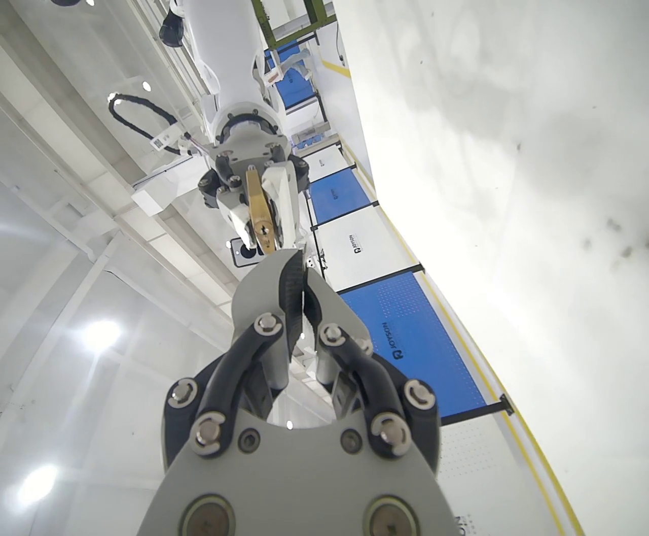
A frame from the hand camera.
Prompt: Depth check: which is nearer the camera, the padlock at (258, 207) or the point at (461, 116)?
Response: The padlock at (258, 207).

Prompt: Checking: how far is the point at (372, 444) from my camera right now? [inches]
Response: Around 2.2 inches.

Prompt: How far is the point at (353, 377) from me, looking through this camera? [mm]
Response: Around 75 millimeters.

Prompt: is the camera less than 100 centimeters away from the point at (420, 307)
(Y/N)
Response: N.

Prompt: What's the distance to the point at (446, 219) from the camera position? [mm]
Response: Around 371 millimeters.

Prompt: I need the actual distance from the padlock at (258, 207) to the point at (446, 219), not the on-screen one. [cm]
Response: Around 33.9 centimeters.

